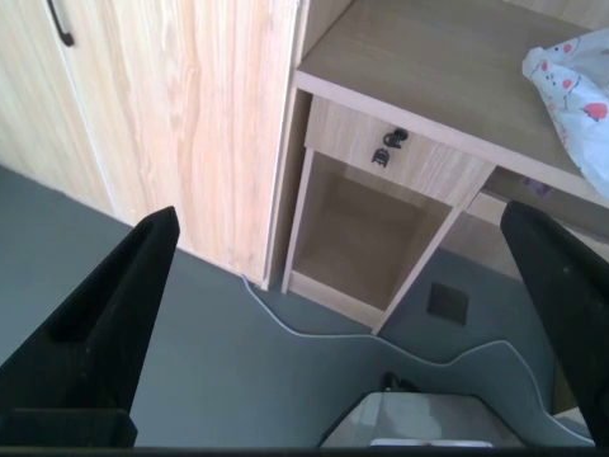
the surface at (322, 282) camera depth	1022 mm
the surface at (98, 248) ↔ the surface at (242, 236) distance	469 mm
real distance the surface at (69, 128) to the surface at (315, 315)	732 mm
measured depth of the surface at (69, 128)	888 mm
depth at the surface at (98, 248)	1124 mm
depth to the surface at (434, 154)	621 mm
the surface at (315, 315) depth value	1104 mm
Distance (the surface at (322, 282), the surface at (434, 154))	492 mm
